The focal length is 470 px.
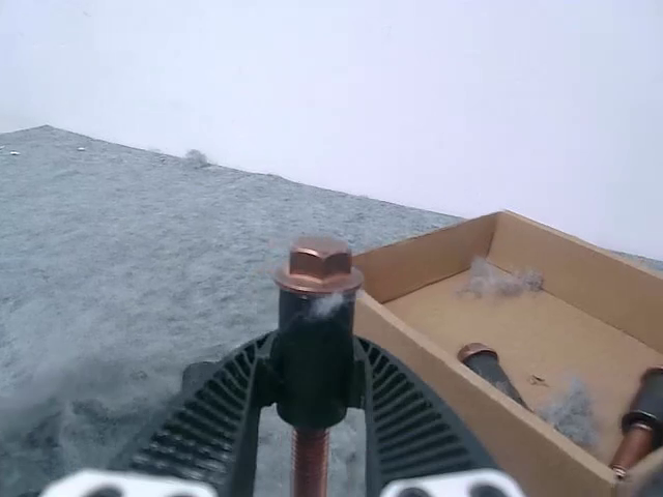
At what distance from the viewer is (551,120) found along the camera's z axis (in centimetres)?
40.1

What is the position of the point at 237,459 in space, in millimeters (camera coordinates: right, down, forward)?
(-16, 38, 83)

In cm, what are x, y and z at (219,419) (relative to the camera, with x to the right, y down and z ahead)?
(-2.1, 3.4, 9.1)

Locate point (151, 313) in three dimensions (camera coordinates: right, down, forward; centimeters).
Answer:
(-11.4, 4.4, 30.4)

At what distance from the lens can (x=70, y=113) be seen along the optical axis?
64.4 centimetres

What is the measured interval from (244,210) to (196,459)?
0.381m

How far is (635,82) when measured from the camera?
36.2 cm

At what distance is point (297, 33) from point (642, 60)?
29.7 centimetres

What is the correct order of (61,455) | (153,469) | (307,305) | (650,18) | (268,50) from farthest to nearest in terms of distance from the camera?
(268,50) → (650,18) → (61,455) → (307,305) → (153,469)

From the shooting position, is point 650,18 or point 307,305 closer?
point 307,305

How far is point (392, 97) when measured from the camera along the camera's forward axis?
451 mm

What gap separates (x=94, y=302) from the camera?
31.1cm

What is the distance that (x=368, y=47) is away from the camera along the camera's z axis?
1.446 feet

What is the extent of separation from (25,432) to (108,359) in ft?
0.188

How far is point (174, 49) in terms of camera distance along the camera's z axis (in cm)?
53.2

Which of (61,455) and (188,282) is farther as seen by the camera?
(188,282)

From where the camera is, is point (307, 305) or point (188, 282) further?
point (188, 282)

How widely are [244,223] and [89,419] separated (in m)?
0.234

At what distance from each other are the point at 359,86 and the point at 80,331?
32.6 cm

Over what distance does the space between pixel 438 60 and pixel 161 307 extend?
311 mm

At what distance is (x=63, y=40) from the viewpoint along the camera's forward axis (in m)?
0.596

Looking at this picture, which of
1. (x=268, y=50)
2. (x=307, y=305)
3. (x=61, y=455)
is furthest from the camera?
(x=268, y=50)

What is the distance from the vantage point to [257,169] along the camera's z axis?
0.553m
